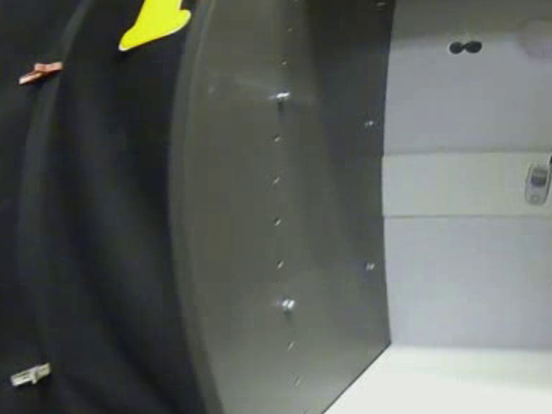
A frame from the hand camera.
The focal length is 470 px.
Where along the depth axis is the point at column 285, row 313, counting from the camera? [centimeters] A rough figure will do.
35 cm
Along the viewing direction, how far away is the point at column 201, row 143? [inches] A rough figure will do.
11 in
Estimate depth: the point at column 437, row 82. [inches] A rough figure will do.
19 in
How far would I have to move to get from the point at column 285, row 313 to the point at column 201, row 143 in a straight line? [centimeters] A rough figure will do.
16 cm
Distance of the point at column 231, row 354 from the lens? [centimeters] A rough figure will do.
29 cm
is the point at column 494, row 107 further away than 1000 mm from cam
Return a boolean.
False
